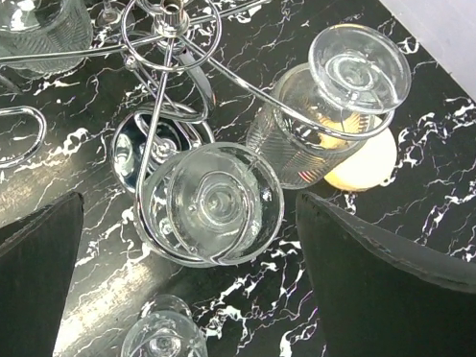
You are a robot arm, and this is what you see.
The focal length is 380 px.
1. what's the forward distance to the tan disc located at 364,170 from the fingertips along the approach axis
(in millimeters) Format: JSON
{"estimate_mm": 223}
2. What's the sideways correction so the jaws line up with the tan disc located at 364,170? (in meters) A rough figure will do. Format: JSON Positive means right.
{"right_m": 0.23}
